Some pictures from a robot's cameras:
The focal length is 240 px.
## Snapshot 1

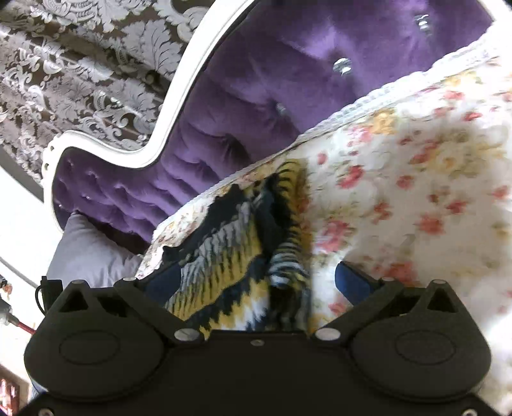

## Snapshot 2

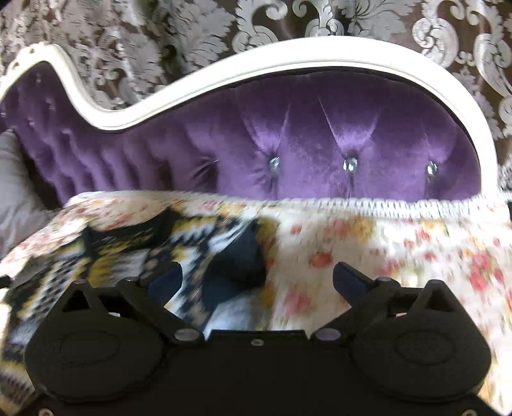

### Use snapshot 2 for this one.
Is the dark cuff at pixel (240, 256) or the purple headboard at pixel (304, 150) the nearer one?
the dark cuff

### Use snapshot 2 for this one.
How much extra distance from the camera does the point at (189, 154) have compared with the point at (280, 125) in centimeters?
7.3 cm

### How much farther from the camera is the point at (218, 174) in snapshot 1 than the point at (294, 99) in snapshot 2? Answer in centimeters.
16.5 cm

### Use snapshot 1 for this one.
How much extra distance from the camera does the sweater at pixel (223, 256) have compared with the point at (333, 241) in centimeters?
5.4 cm

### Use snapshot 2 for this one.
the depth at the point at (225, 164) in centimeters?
30.0 cm

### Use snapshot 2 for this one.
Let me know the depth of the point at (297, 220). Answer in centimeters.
25.3 cm

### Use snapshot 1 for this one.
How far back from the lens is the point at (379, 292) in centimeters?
7.6 cm

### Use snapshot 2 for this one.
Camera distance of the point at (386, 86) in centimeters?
19.4 cm

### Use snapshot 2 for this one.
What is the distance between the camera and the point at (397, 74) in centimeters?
18.6 cm

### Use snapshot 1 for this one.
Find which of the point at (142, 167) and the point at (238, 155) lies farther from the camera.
the point at (142, 167)

